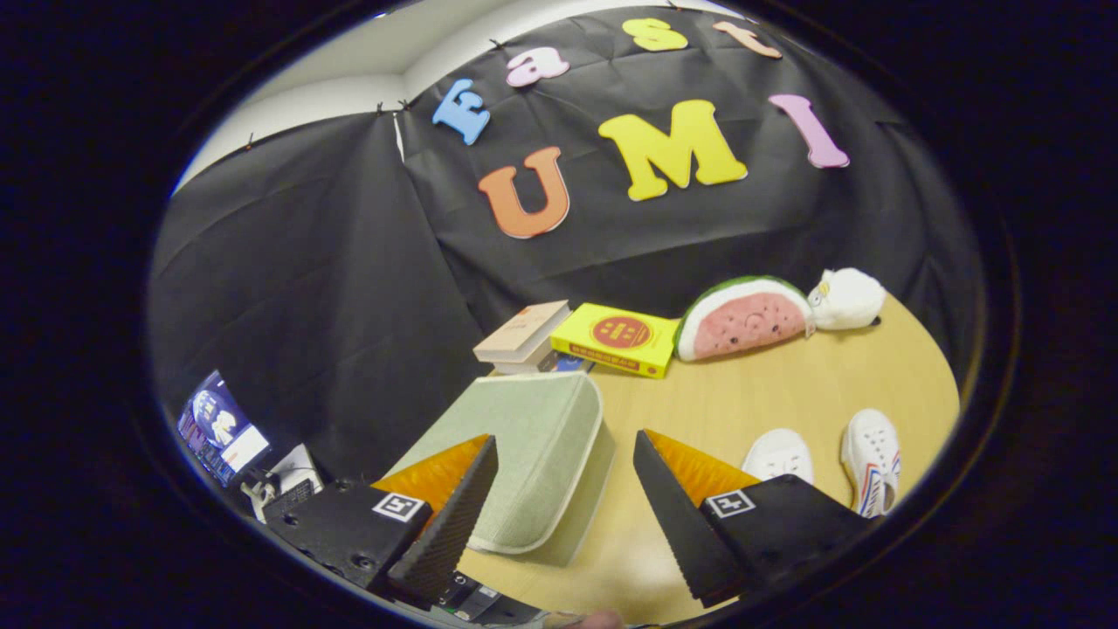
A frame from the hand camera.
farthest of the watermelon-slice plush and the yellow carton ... yellow carton
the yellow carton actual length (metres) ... 0.253
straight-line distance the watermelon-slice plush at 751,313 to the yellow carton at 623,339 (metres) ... 0.271
